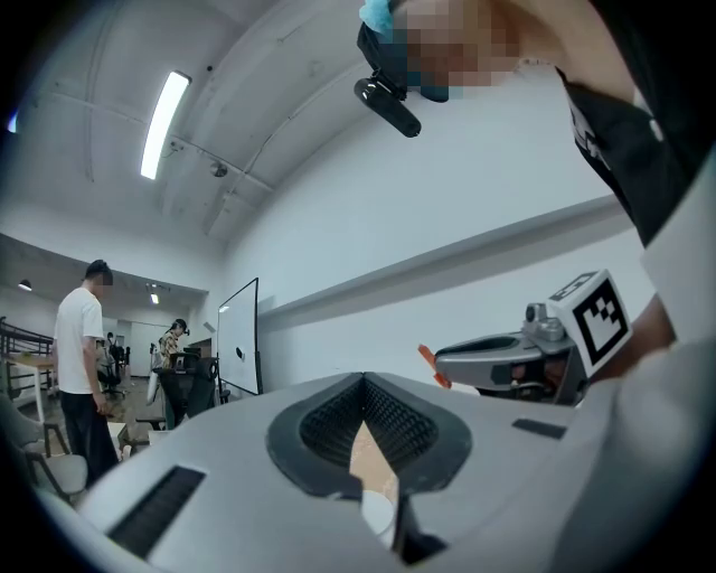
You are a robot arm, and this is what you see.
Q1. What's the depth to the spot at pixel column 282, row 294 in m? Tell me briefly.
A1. Estimated at 1.27 metres.

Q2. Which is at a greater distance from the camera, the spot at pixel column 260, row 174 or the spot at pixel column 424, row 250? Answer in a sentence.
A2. The spot at pixel column 260, row 174 is deeper.

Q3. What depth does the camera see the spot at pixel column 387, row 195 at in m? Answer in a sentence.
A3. Its depth is about 0.91 metres.

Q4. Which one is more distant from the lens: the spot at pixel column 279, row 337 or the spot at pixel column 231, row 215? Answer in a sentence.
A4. That's the spot at pixel column 231, row 215.

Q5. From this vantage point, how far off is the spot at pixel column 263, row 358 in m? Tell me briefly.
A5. 1.60 metres from the camera.

